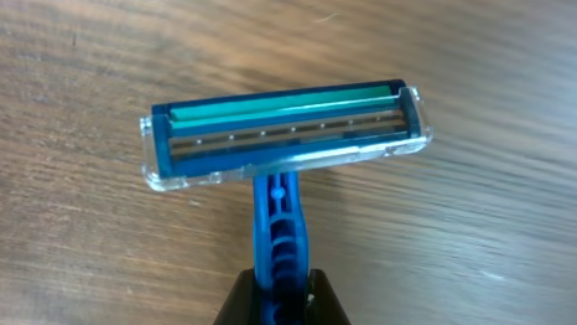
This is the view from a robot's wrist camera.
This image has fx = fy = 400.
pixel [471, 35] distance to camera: 3 inches.
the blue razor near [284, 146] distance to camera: 3 inches.
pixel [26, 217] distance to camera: 4 inches.
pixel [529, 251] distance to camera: 4 inches.
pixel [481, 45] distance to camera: 3 inches.
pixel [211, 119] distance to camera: 3 inches.
